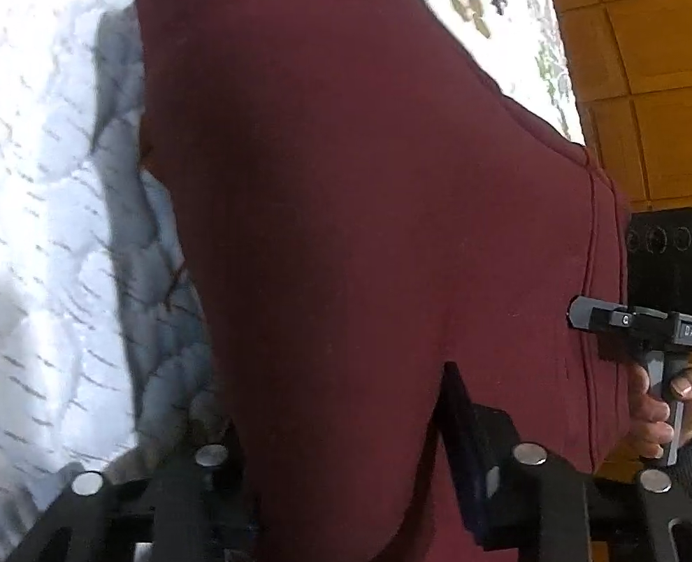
Q1. Which object has the greater depth, pixel x=149, y=221 or pixel x=34, y=395?
A1. pixel x=149, y=221

Q2. What's the distance to pixel x=145, y=306 from the camera position?
A2. 9.6 cm

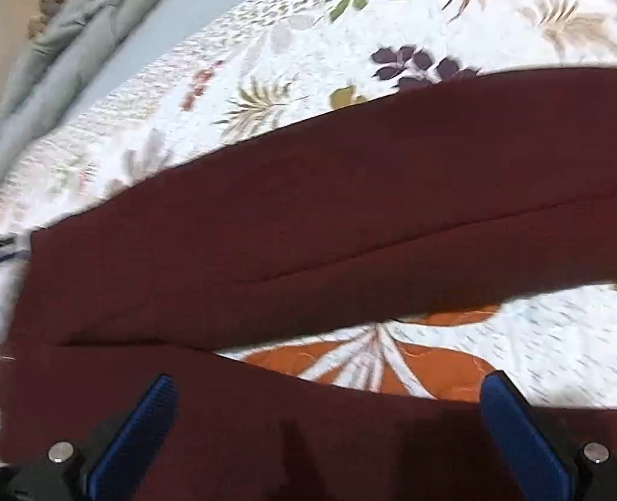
Q3. Which object has the greater depth, pixel x=22, y=291 or pixel x=125, y=233?
A3. pixel x=22, y=291

Q4. What's the distance to pixel x=567, y=119 from the camera position?
A4. 16.2 cm

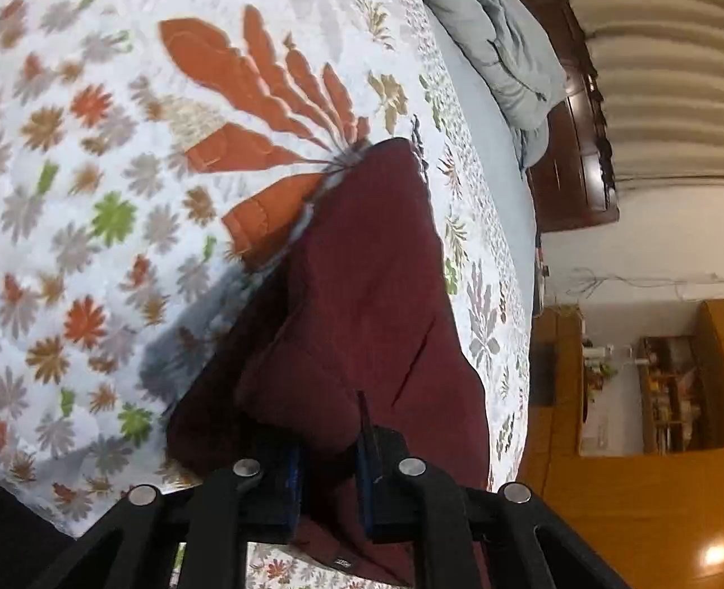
Q5. Which object has the greater depth, pixel x=381, y=267 or pixel x=503, y=421?
A5. pixel x=503, y=421

Q6. What's the distance to pixel x=448, y=104 from the camera position?
A6. 52.4 cm

